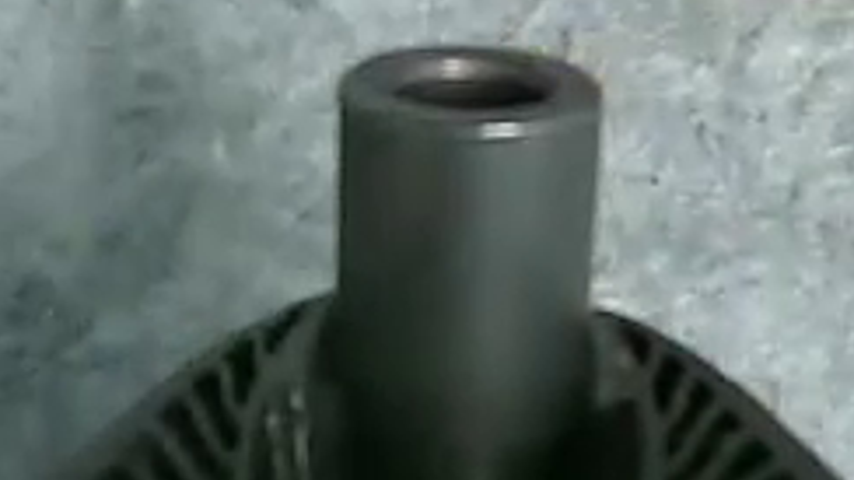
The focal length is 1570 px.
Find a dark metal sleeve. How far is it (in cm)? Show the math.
Pixel: (456, 341)
Edges: (331, 314), (590, 319)
Size in pixels = √((590 - 331)² + (319 - 314)²) = 259 px
Actual size ≈ 1.8 cm
Depth = focal length × actual size / size in pixels = 1570 × 1.8 / 259 = 10.9 cm
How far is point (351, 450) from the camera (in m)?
0.114
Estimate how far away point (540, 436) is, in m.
0.112
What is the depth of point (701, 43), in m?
0.198
